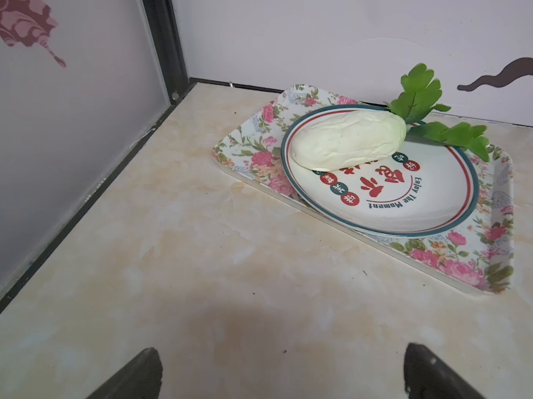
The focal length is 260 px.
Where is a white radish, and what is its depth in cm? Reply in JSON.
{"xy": [346, 142], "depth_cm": 24.4}
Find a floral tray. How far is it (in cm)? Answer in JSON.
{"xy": [501, 237], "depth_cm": 22.9}
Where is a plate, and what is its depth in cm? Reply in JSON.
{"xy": [426, 197], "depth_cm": 25.1}
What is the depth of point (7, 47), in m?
0.216
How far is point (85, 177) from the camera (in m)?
0.293
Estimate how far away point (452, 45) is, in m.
0.353
